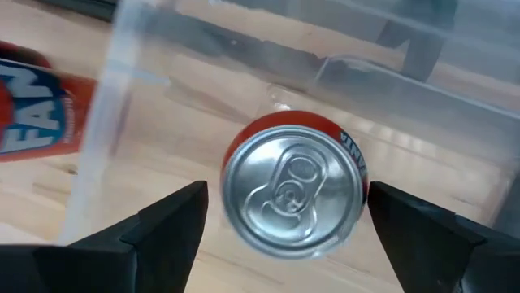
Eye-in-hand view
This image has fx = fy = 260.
the can at (x=295, y=178) camera distance:
4 inches
